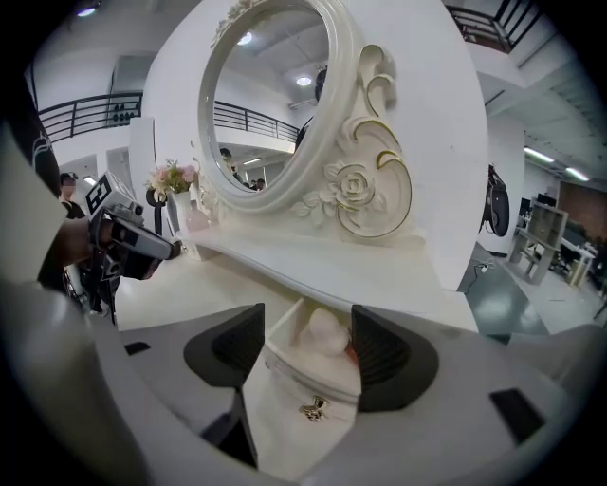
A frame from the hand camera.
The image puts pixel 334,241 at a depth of 26.2cm.
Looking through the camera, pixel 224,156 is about 41.5cm away.
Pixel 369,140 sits 17.0cm from the camera.
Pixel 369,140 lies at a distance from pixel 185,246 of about 60.2cm.
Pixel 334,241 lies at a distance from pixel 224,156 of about 46.9cm.
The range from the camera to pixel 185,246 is 42.3cm.
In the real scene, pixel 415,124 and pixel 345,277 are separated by 23.4cm, point to point.
